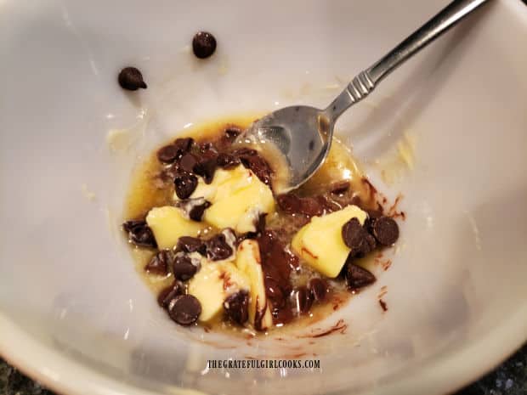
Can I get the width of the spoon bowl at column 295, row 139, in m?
about 0.034 m
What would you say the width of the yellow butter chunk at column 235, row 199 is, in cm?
about 2.9 cm
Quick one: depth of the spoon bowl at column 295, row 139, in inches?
about 11.9 in
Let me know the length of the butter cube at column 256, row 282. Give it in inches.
about 1.2 in
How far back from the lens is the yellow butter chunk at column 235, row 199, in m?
about 0.283 m
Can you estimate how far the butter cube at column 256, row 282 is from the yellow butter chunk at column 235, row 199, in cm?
about 3.5 cm
